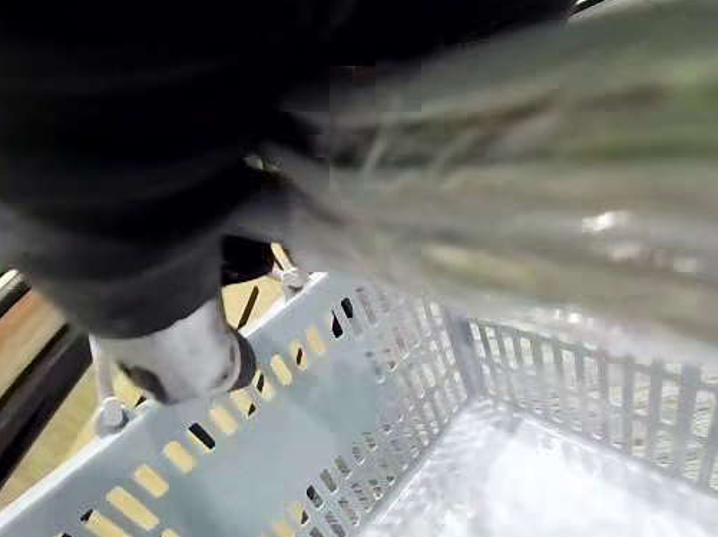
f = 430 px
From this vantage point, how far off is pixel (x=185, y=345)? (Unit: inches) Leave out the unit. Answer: 3.1
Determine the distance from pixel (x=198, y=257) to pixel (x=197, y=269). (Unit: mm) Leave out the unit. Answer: 3
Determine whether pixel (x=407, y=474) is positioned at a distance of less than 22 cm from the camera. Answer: No.
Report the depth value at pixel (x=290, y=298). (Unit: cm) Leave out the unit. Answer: 21.6
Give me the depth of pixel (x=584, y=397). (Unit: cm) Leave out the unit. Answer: 27.0
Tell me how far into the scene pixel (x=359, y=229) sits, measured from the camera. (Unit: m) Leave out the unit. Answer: 0.073
